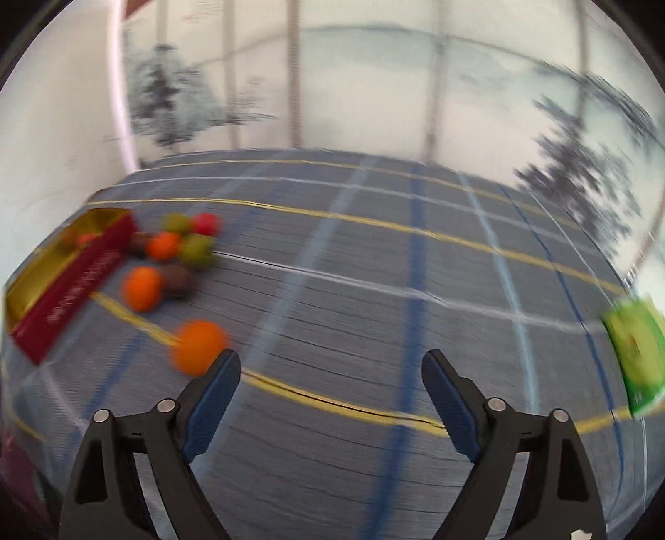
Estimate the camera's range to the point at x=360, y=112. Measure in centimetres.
74 centimetres or so.
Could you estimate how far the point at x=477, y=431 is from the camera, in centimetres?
The camera is 6 centimetres from the point at x=477, y=431.
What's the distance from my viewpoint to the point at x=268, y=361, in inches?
7 inches, roughly.
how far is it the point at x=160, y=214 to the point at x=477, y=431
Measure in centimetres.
45 centimetres or so.
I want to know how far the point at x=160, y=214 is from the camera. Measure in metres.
0.34 metres or so.
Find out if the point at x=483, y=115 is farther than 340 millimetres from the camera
yes
